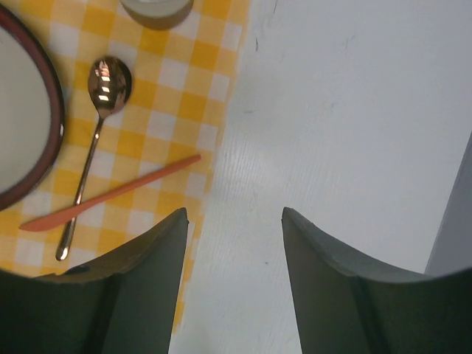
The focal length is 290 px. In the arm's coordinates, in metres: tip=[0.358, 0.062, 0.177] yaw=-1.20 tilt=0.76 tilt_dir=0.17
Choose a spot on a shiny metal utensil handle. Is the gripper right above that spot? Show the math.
Shiny metal utensil handle: at (68, 234)
Going straight down, the gripper lands at: (209, 176)
Gap right in the picture ≈ -0.145 m
Gap up in the picture ≈ -0.054 m
Picture right, in the arm's axes = (cos(yaw), sin(yaw)) = (cos(-1.20), sin(-1.20)) = (0.362, -0.932)
Picture up, in the arm's axes = (-sin(yaw), cos(yaw)) = (0.932, 0.362)
Move = gap right × picture right + gap up × picture up = -0.145 × (0.362, -0.932) + (-0.054) × (0.932, 0.362) = (-0.103, 0.116) m
Target = tip + move = (0.358, 0.062) + (-0.103, 0.116) = (0.255, 0.178) m
Length of the move = √((-0.103)² + 0.116²) = 0.155 m
Lined up (within 0.02 m)? 0.155 ≥ 0.02, so no
